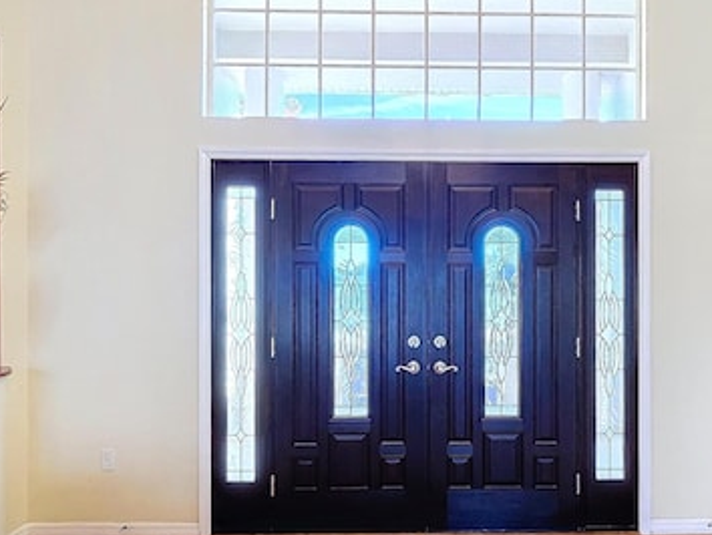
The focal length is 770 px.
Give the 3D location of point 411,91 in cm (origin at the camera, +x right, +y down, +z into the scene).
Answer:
(32, -98, 438)

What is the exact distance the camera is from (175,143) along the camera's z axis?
14.4 ft

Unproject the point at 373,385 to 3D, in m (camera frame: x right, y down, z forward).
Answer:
(0.10, 0.66, 4.30)

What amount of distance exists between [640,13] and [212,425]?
131 inches

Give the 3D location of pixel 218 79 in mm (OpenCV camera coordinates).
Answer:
(-757, -1048, 4497)

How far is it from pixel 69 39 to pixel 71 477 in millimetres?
2385

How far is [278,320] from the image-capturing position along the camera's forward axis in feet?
14.2

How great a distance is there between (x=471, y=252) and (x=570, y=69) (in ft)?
3.88

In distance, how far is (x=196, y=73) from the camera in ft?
14.4

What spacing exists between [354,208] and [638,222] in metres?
1.58

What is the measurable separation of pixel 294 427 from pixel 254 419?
228 mm

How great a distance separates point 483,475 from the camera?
4.23 meters

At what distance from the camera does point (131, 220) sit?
4385 mm

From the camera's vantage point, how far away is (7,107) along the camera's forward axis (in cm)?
431

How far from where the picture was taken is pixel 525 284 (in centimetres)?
424

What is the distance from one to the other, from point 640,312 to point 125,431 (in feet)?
9.54

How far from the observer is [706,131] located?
4135 millimetres

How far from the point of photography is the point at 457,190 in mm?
4291
